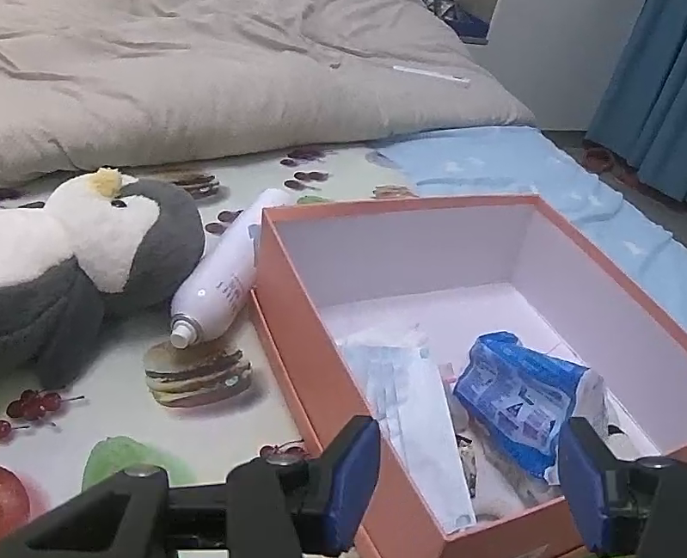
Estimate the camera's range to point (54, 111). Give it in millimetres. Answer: ~735 millimetres
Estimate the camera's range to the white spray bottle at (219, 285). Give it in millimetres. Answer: ~580 millimetres
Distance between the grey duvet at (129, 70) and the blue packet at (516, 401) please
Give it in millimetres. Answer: ~680 millimetres
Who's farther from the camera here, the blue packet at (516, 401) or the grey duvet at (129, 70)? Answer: the grey duvet
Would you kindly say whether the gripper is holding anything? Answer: No, the gripper's jaws are open and do not appear to be holding anything.
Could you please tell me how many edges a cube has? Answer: Twelve edges.
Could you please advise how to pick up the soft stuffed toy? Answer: Grasp its body gently.
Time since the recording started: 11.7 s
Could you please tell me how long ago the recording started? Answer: The recording started 11.7 seconds ago.
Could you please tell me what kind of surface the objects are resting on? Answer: They are resting on what looks like a bed, covered with a sheet printed with food pictures.
